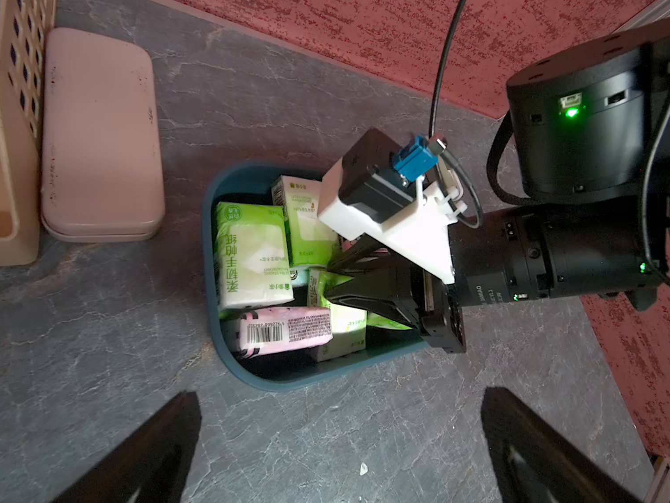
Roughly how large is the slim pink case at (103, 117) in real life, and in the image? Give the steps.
Real size ≈ 16.5 cm
Opposite edges: (103, 35), (103, 242)
Size in pixels = 242 - 35 = 207 px
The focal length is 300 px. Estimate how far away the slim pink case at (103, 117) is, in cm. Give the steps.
Depth = focal length * real size / size in pixels = 300 * 16.5 / 207 = 23.9 cm
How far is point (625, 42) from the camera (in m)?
0.129
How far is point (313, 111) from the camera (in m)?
0.394
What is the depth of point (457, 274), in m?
0.191
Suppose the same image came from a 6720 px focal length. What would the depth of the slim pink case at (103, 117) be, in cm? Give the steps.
Depth = focal length * real size / size in pixels = 6720 * 16.5 / 207 = 535.7 cm
